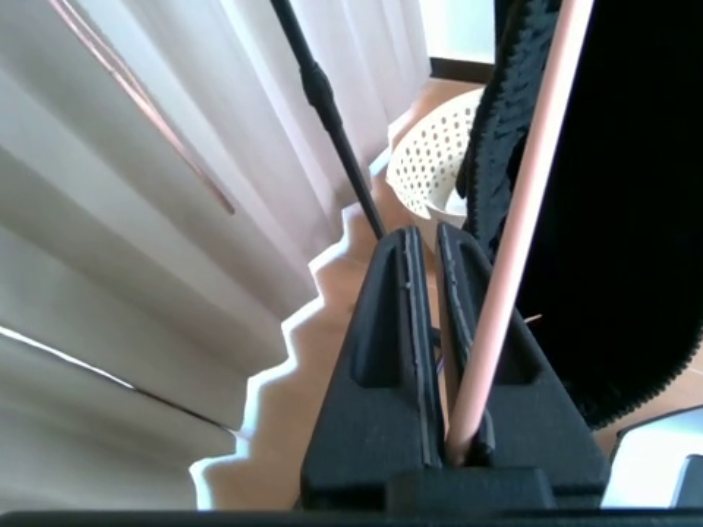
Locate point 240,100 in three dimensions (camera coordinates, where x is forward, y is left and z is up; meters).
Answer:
(1.121, 0.252, 0.374)

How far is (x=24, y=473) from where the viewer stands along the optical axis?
0.904m

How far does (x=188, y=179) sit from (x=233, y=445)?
0.720 metres

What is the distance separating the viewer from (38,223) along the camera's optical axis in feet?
2.738

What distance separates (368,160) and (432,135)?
14.44 inches

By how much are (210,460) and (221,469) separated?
0.045 metres

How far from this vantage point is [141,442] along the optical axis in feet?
3.677

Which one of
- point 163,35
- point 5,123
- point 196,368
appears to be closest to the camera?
point 5,123

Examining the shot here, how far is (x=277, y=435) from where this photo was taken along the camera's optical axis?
4.236 ft

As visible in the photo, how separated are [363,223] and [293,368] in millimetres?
512

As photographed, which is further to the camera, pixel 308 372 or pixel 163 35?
pixel 308 372

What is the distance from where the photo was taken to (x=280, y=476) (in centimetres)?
122.9

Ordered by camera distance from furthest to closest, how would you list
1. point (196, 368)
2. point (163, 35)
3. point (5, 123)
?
point (196, 368)
point (163, 35)
point (5, 123)

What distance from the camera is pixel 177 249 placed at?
43.83 inches

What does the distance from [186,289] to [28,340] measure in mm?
337

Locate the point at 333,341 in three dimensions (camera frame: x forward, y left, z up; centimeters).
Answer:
(137.7, 5.2, -22.5)

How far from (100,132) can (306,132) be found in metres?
0.569

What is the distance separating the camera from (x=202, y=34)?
988mm

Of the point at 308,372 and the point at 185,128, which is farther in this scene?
the point at 308,372

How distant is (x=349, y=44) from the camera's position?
135.8 centimetres

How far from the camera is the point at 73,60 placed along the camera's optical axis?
81.1 centimetres

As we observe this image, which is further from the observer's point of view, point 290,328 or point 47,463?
point 290,328

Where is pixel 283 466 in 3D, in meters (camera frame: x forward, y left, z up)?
(1.240, 0.174, -0.521)
